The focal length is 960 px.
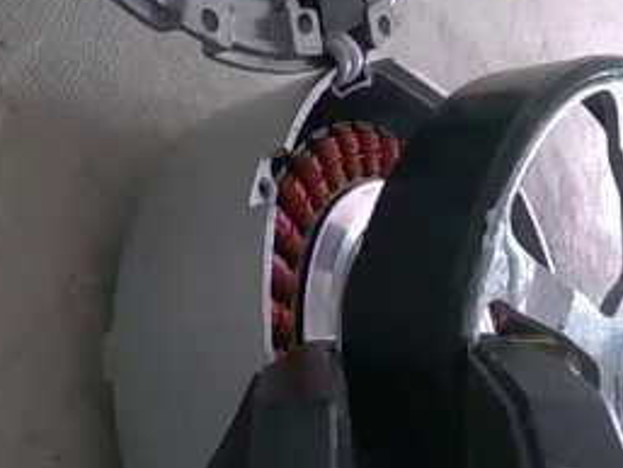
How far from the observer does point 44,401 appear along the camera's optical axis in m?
0.137

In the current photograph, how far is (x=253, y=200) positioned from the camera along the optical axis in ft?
0.444

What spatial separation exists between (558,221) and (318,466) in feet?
0.238

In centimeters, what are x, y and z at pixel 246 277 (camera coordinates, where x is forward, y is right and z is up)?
(13.1, -0.9, -0.6)

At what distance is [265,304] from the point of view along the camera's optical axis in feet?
0.419

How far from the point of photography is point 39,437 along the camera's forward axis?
13.5cm

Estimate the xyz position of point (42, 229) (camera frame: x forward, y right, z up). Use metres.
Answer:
(0.143, -0.040, 0.001)

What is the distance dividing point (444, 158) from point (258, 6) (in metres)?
0.051

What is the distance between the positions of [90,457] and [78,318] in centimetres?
2.1

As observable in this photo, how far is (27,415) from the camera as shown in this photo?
0.440 feet

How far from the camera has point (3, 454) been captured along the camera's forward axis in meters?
0.129

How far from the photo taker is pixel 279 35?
14.6 cm

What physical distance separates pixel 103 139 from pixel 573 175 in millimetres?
75

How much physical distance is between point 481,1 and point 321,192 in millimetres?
195

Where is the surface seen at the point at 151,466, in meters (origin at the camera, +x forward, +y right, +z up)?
(0.139, -0.023, -0.034)

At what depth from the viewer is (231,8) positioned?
14.0cm

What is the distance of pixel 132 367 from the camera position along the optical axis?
14.3 cm
